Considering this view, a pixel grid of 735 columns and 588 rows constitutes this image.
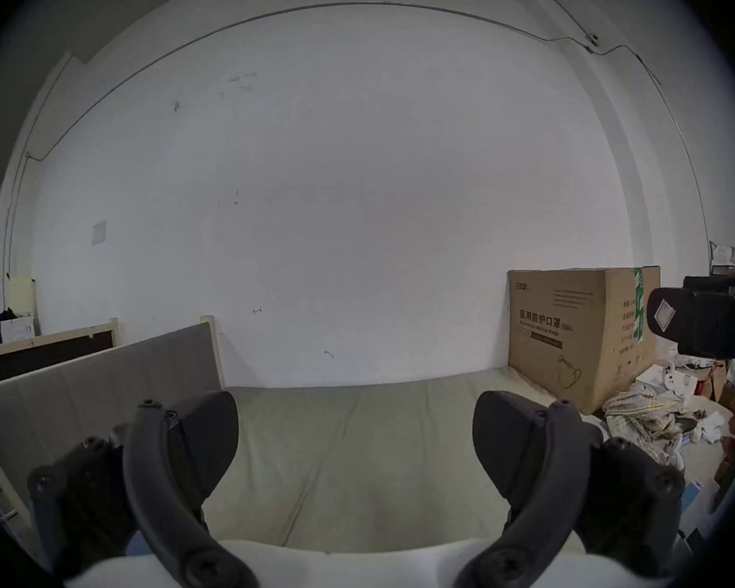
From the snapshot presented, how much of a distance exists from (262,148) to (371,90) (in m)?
0.67

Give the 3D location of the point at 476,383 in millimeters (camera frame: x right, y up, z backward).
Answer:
(495, -406, -986)

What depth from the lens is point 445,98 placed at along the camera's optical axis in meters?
1.02

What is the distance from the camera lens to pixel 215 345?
1059mm

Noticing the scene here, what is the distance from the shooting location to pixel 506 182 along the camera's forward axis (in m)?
1.08

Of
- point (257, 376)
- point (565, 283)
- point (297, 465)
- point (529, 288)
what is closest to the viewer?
point (297, 465)

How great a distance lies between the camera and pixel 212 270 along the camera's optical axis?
1058mm

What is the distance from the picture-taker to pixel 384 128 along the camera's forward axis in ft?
3.40

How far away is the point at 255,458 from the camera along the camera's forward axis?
1.857 ft

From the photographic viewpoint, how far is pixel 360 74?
99.7cm

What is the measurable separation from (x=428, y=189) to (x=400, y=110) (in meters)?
0.47

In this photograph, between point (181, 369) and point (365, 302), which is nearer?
point (181, 369)

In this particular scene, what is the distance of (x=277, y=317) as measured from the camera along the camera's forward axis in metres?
1.09

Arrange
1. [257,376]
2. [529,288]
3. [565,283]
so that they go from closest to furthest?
[565,283]
[529,288]
[257,376]

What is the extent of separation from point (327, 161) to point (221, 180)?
1.877ft

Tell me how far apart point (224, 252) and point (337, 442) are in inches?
38.82

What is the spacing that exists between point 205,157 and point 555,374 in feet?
6.52

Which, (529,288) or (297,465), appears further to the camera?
(529,288)

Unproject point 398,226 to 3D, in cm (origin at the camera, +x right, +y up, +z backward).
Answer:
(14.6, 31.1, -108.1)

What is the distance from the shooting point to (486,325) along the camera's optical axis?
1133mm

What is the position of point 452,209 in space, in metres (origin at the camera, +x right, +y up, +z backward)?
(0.415, 0.402, -1.084)

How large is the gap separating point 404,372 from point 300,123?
136.3 cm
